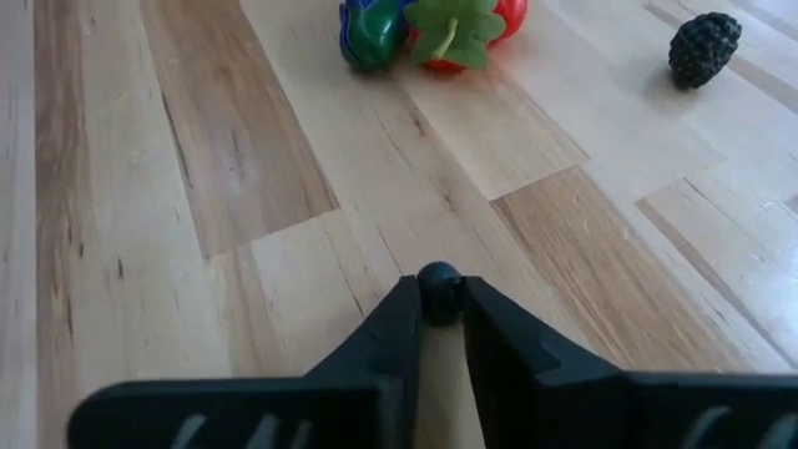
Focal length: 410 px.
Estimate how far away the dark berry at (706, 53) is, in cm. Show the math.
Actual size ≈ 2.2 cm
Endpoints: (676, 33), (724, 65)
Size in pixels = √((724 - 676)² + (65 - 33)²) = 58 px
Distance = focal length · actual size / size in pixels = 410 · 2.2 / 58 = 15.6 cm
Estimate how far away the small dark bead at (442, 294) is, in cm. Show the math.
Actual size ≈ 1.7 cm
Endpoints: (438, 262), (447, 324)
Size in pixels = √((447 - 438)² + (324 - 262)²) = 63 px
Distance = focal length · actual size / size in pixels = 410 · 1.7 / 63 = 11.1 cm
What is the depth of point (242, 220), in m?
0.129
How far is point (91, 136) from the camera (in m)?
0.148
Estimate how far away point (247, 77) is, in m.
0.167
